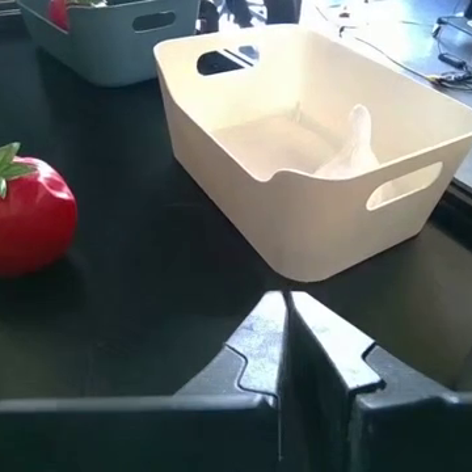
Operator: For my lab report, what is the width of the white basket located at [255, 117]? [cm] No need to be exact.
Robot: Around 20 cm
